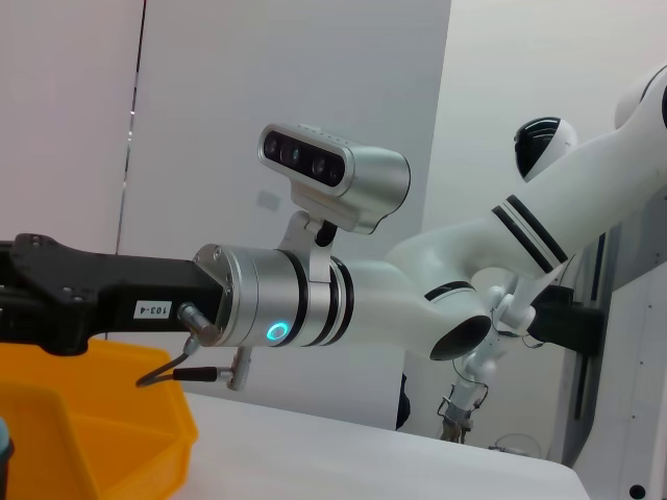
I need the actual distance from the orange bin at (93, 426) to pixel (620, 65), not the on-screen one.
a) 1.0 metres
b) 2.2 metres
b
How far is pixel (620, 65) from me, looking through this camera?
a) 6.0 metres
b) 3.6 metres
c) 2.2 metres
c
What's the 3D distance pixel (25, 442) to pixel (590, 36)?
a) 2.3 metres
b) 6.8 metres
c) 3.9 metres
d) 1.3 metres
a
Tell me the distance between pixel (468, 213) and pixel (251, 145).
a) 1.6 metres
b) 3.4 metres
a
